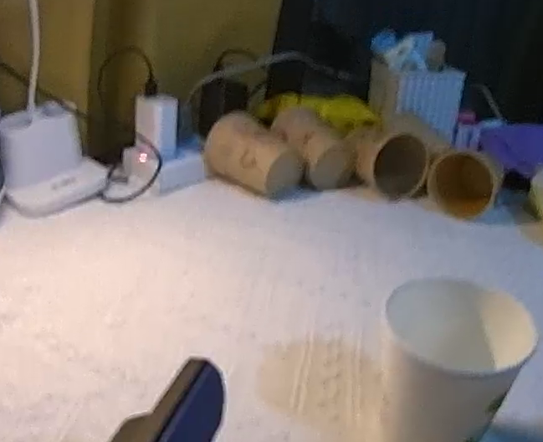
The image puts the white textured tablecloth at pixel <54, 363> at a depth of 11.0 inches.
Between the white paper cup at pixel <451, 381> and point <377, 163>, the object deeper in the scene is point <377, 163>.
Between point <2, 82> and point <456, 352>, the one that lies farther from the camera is point <2, 82>.
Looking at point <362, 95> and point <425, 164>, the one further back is point <362, 95>.
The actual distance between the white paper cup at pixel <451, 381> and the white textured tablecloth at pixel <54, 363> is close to 8.8 inches.
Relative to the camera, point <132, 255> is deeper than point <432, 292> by 6.1 inches.
